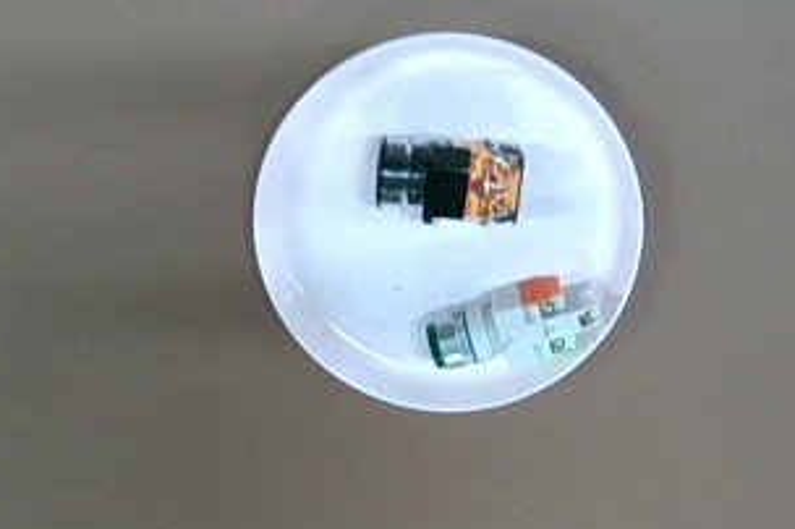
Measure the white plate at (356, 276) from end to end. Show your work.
True size ≈ 18.6 cm
Edge pixels: (254, 222), (642, 222)
Size in the image = 642 - 254 = 388 px
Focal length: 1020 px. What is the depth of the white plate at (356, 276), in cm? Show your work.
Depth = focal length * true size / size in the image = 1020 * 18.6 / 388 = 48.9 cm
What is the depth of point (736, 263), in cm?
49.9
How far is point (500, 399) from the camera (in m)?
0.51
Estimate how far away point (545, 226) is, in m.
0.49
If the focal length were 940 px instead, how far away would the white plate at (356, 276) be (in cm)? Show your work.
Depth = focal length * true size / size in the image = 940 * 18.6 / 388 = 45.1 cm
